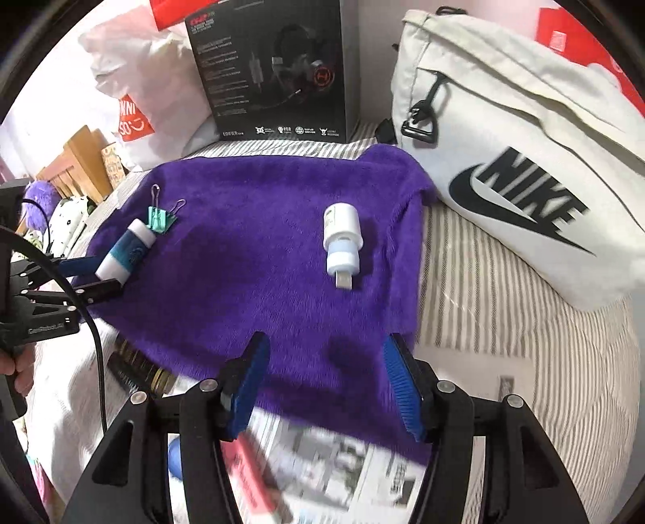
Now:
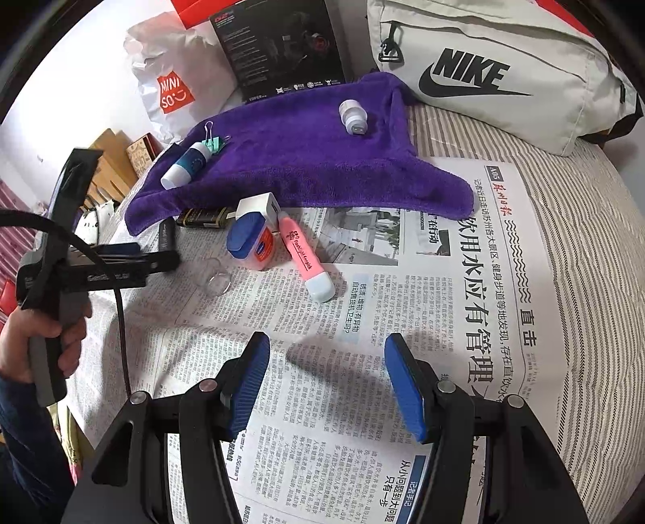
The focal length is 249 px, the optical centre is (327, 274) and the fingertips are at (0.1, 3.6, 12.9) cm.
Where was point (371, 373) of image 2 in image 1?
out of view
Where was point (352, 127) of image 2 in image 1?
[336, 272]
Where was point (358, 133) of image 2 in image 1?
[343, 286]
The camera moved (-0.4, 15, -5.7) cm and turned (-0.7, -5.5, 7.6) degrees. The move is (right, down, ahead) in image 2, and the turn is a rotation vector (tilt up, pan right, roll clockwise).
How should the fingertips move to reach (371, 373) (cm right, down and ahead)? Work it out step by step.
In image 1: out of view, so can't triangulate
Estimated depth ~ 12.0 cm
Right of the camera ~ 2.3 cm
Down from the camera ~ 5.1 cm
From the fingertips = (right, down, depth) - fingertips = (2.3, 5.1, 12.0) - (0.1, 3.6, 12.9) = (2.2, 1.5, -0.9) cm
Would closing now pinch that exact spot? maybe
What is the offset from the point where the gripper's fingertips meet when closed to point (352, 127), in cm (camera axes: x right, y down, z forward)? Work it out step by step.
In image 1: (336, 272)
Lens distortion: too large to triangulate
Estimated depth ~ 22.9 cm
Right of the camera ~ 2.6 cm
Down from the camera ~ -15.5 cm
From the fingertips = (right, down, depth) - fingertips = (2.6, -15.5, 22.9) - (0.1, 3.6, 12.9) = (2.5, -19.1, 10.0) cm
Would closing now pinch that exact spot? no
